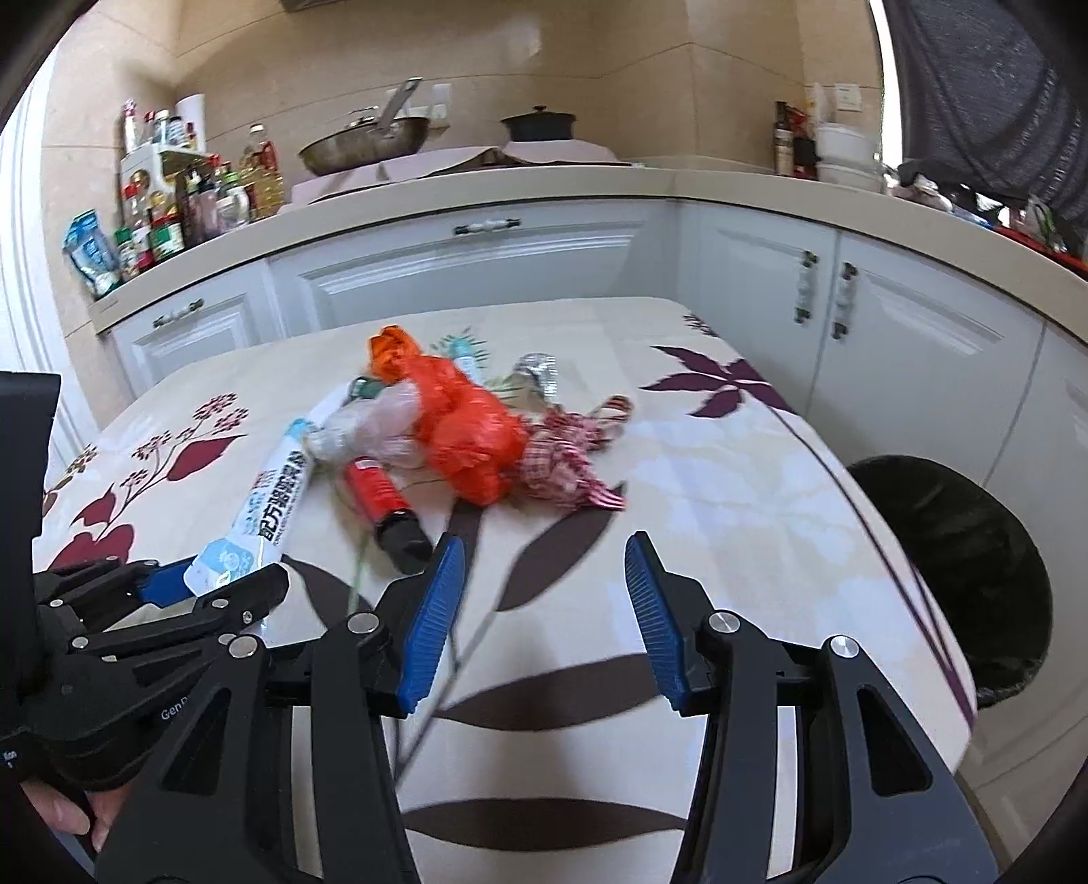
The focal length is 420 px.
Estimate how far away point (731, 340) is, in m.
0.76
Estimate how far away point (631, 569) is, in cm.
11.3
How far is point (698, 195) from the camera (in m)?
0.68
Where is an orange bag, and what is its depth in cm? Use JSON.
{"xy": [474, 440], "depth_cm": 18.6}
